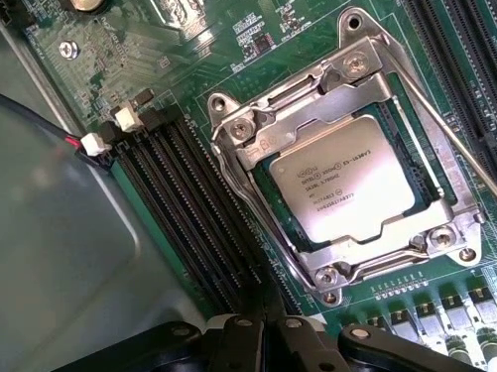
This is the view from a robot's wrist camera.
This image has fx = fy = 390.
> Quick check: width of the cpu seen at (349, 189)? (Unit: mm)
That'd be about 43 millimetres.
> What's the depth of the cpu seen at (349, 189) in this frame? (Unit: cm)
Close to 14 centimetres.
